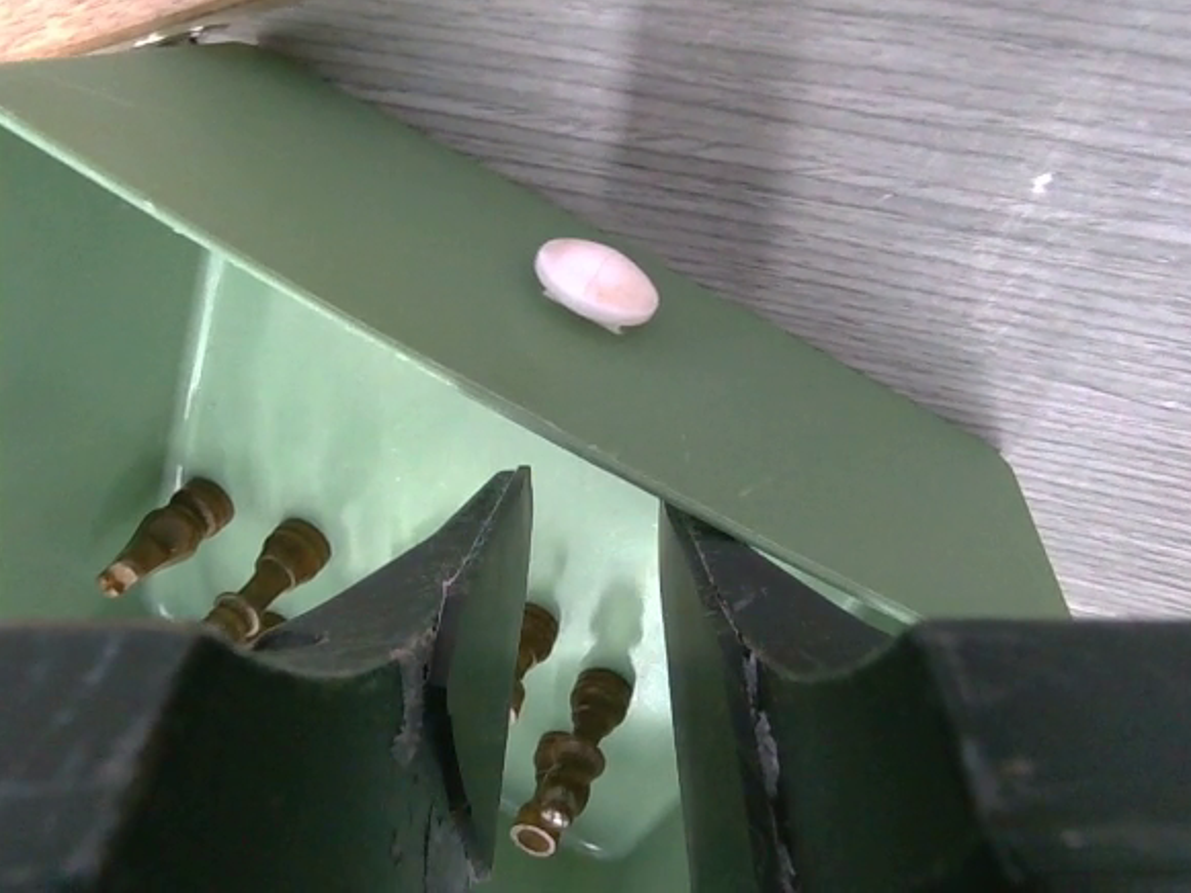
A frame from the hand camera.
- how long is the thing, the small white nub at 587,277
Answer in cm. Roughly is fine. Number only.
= 2
